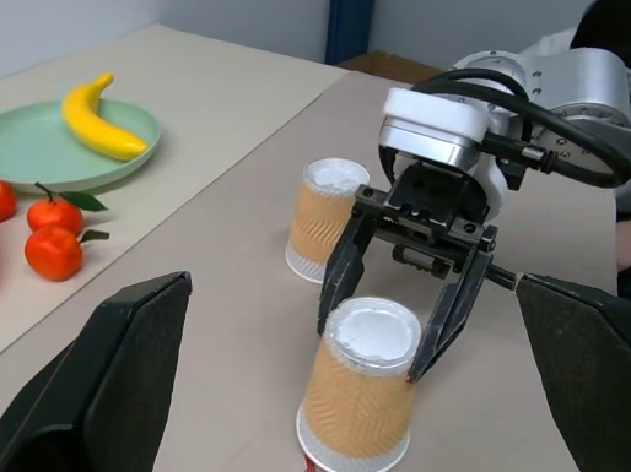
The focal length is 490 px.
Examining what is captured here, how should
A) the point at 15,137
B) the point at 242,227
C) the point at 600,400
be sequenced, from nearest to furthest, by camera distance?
the point at 600,400, the point at 242,227, the point at 15,137

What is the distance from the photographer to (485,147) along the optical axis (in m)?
0.244

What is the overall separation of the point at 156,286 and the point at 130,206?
1.321 ft

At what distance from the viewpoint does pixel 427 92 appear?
25.8 cm

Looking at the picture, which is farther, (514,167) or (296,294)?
(296,294)

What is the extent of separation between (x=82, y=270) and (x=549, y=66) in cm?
36.5

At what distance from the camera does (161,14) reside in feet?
3.076

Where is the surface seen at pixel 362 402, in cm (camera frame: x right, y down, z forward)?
(2.3, 8.3, 23.7)

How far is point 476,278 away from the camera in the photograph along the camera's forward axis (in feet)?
0.846

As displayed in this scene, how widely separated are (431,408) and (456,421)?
0.016 metres

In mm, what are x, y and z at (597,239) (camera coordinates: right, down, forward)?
(276, 4, 473)

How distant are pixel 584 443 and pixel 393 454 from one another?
0.207m

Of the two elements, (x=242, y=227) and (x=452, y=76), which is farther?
(x=242, y=227)

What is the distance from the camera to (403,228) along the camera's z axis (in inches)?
11.08

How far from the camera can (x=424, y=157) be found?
241mm

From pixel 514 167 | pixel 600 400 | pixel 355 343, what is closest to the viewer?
pixel 600 400

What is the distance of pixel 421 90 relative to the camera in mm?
259

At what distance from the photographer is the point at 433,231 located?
0.261 m

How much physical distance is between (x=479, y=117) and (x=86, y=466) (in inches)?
8.72

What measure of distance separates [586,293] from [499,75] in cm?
21.4

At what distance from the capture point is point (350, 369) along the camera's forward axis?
9.15 inches

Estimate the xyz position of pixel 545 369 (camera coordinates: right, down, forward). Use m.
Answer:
(0.044, 0.026, 0.091)

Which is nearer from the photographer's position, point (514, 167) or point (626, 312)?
point (626, 312)
